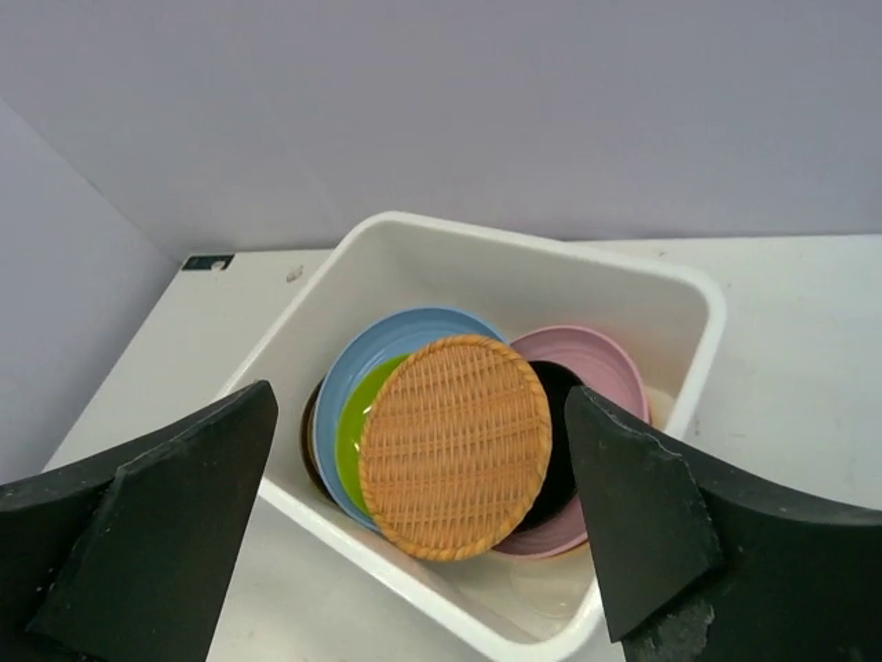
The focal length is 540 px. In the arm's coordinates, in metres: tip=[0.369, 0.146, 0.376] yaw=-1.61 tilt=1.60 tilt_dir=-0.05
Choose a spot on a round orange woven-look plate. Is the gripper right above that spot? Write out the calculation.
Round orange woven-look plate: pixel (458, 426)
Going straight down, the gripper lands at: (594, 650)
Gap right in the image ≈ -0.068 m
Gap up in the image ≈ 0.145 m
Image right, in the arm's axes = (cos(yaw), sin(yaw)) = (cos(-1.61), sin(-1.61)) = (-0.039, -0.999)
Image up, in the arm's axes = (-sin(yaw), cos(yaw)) = (0.999, -0.039)
Move = gap right × image right + gap up × image up = -0.068 × (-0.039, -0.999) + 0.145 × (0.999, -0.039) = (0.148, 0.062) m
Target = tip + move = (0.369, 0.146) + (0.148, 0.062) = (0.517, 0.208) m
Length of the move = √(0.148² + 0.062²) = 0.160 m
Lined up (within 0.02 m)? 0.160 ≥ 0.02, so no
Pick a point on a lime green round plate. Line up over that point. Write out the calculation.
Lime green round plate: pixel (356, 410)
Going straight down, the gripper lands at: (594, 650)
Gap right in the image ≈ -0.166 m
Gap up in the image ≈ 0.186 m
Image right, in the arm's axes = (cos(yaw), sin(yaw)) = (cos(-1.61), sin(-1.61)) = (-0.039, -0.999)
Image up, in the arm's axes = (-sin(yaw), cos(yaw)) = (0.999, -0.039)
Move = gap right × image right + gap up × image up = -0.166 × (-0.039, -0.999) + 0.186 × (0.999, -0.039) = (0.192, 0.159) m
Target = tip + move = (0.369, 0.146) + (0.192, 0.159) = (0.561, 0.305) m
Length of the move = √(0.192² + 0.159²) = 0.249 m
Already lined up (within 0.02 m)? 0.249 ≥ 0.02, so no
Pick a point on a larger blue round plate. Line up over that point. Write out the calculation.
Larger blue round plate: pixel (400, 334)
Going straight down, the gripper lands at: (594, 650)
Gap right in the image ≈ -0.119 m
Gap up in the image ≈ 0.249 m
Image right, in the arm's axes = (cos(yaw), sin(yaw)) = (cos(-1.61), sin(-1.61)) = (-0.039, -0.999)
Image up, in the arm's axes = (-sin(yaw), cos(yaw)) = (0.999, -0.039)
Move = gap right × image right + gap up × image up = -0.119 × (-0.039, -0.999) + 0.249 × (0.999, -0.039) = (0.253, 0.109) m
Target = tip + move = (0.369, 0.146) + (0.253, 0.109) = (0.622, 0.255) m
Length of the move = √(0.253² + 0.109²) = 0.275 m
Already lined up (within 0.02 m)? 0.275 ≥ 0.02, so no
